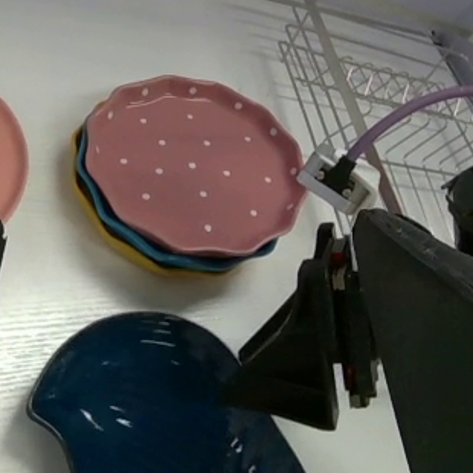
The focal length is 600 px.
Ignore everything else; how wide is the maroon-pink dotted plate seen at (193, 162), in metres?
0.194 metres
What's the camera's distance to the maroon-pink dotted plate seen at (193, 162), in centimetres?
51.8 centimetres
